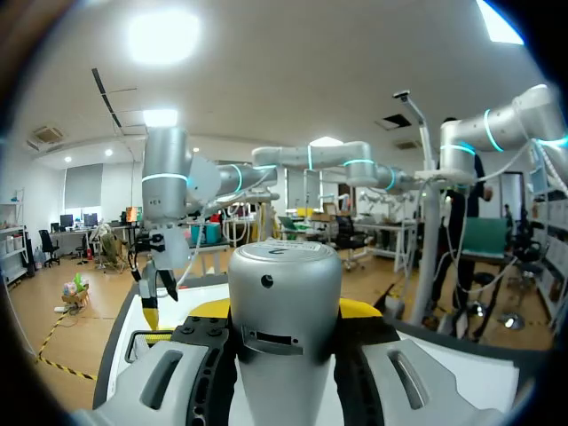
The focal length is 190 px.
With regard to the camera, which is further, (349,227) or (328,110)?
(349,227)

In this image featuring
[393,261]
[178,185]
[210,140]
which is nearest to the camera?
[178,185]

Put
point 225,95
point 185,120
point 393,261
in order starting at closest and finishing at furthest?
point 225,95 → point 185,120 → point 393,261

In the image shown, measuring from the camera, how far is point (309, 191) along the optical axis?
5391 millimetres

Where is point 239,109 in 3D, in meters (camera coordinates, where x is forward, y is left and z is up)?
(2.584, 0.796, 1.778)

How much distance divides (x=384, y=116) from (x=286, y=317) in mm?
3446

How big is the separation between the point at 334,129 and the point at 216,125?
226.7 cm

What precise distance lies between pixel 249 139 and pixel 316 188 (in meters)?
2.443

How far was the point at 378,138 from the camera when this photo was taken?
348.4cm

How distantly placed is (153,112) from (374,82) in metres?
3.208

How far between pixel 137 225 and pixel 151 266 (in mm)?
4650

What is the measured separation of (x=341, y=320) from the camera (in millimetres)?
78

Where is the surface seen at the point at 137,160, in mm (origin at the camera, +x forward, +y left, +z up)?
(3569, 3986, 1572)

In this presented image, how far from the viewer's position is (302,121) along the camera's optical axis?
3.080 m

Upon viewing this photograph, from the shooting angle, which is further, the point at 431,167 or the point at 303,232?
the point at 303,232

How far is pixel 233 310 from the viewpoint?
0.075 meters

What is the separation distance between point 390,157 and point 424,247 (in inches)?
183.90

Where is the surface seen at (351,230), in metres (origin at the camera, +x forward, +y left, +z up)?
(3.369, -1.161, -0.195)

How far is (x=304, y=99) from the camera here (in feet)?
7.688

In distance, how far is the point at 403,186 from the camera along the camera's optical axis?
847 millimetres

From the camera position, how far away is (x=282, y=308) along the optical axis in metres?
0.066

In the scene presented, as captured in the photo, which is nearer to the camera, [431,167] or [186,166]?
[186,166]

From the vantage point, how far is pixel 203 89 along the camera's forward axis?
6.118 feet
